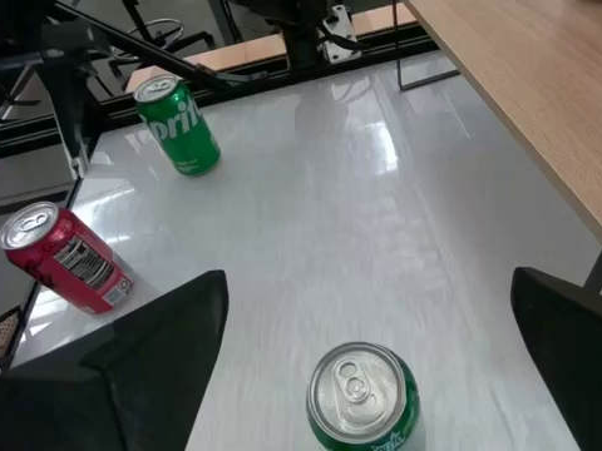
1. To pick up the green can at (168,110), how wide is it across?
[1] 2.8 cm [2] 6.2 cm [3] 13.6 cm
[2] 6.2 cm
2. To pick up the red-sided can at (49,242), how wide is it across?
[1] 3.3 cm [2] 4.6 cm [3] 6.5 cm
[3] 6.5 cm
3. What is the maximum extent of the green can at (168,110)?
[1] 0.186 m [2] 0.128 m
[2] 0.128 m
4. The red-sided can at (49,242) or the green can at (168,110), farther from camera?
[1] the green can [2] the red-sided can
[1] the green can
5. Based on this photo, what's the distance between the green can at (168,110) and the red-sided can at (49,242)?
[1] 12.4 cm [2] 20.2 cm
[2] 20.2 cm
